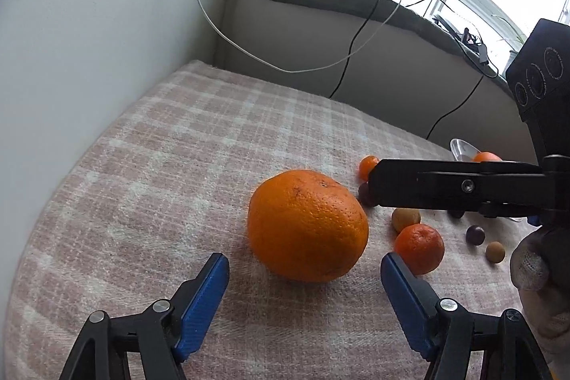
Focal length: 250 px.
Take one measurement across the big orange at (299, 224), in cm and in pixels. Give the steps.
True span ≈ 6.5 cm
Edges: (247, 216), (367, 235)
Span in the image = √((367 - 247)² + (235 - 216)²) = 121 px
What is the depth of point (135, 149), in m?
0.170
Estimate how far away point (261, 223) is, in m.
0.120
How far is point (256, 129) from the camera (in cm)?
24.0
